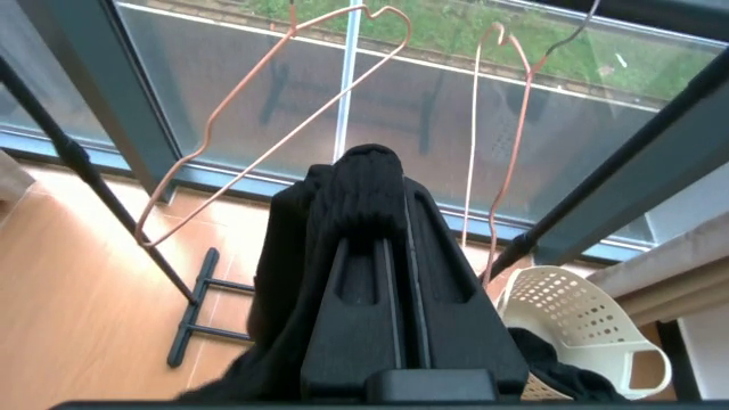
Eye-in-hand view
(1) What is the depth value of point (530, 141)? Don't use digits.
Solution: One hundred eleven centimetres.
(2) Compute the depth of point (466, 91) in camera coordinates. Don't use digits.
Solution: Ninety-eight centimetres.
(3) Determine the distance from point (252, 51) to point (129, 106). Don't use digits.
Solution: Forty-two centimetres.
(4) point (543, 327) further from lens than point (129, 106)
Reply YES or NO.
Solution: YES.
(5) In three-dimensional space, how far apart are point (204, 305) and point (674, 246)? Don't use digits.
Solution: One hundred forty-seven centimetres.
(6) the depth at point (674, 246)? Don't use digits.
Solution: One hundred five centimetres.
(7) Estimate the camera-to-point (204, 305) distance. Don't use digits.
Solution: One hundred twenty-three centimetres.
